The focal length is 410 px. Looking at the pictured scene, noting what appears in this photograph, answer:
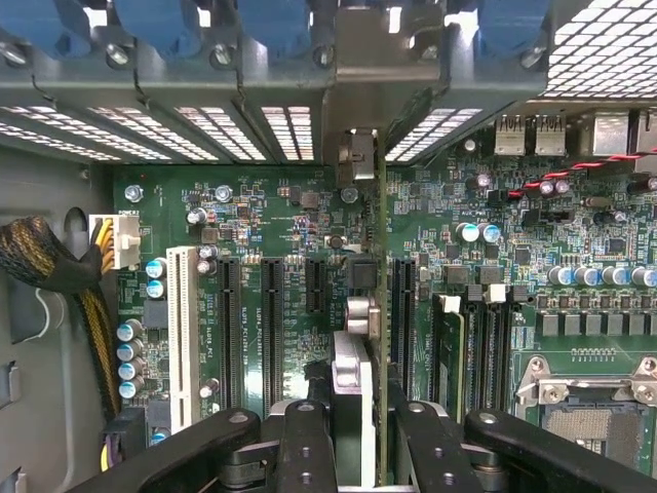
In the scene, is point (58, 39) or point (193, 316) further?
point (193, 316)

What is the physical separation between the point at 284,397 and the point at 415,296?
0.260 ft

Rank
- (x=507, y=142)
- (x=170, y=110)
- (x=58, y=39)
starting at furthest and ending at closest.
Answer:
(x=507, y=142), (x=170, y=110), (x=58, y=39)

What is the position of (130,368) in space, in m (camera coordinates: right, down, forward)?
(-0.091, 0.054, 0.186)

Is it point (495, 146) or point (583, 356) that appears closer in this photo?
point (495, 146)

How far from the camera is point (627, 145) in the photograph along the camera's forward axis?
0.541 ft

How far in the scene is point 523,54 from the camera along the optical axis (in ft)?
0.258

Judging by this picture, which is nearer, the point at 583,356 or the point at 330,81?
the point at 330,81

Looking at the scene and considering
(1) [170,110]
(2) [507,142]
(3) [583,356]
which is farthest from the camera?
(3) [583,356]

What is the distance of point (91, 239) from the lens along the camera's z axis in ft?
0.518

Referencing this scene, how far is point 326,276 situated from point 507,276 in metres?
0.087

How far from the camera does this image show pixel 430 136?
0.125 m

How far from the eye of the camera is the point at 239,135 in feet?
0.407

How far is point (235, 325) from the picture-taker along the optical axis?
0.190 metres

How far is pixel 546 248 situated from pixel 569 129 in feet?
0.179

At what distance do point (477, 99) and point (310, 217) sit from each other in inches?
4.39

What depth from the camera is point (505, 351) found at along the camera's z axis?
0.193m

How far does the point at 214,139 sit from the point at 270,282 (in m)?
0.078

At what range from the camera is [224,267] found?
184 millimetres

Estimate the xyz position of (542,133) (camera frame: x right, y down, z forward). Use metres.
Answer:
(0.093, -0.051, 0.174)

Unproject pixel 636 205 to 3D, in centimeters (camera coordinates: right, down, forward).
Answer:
(14.9, -2.2, 19.2)

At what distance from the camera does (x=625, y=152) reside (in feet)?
0.533

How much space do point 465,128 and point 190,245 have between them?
0.131 m
